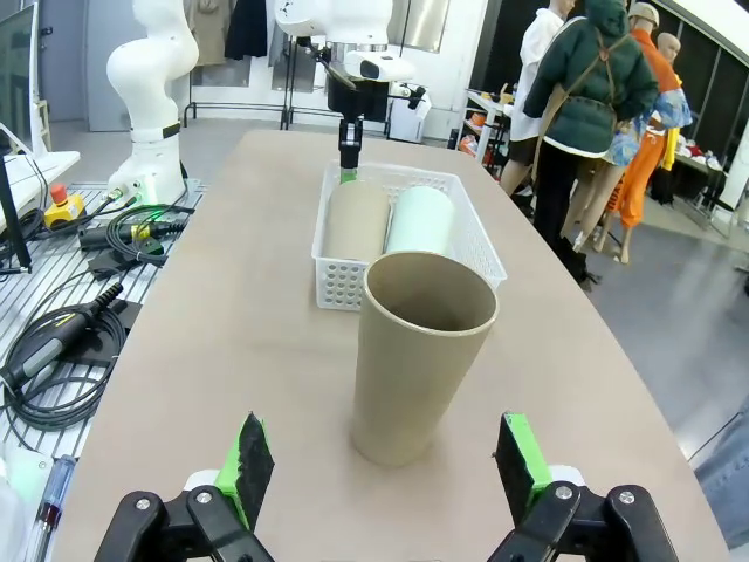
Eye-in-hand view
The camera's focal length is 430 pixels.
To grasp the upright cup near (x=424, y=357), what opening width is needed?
About 7.3 cm
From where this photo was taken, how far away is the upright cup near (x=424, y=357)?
About 24.2 cm
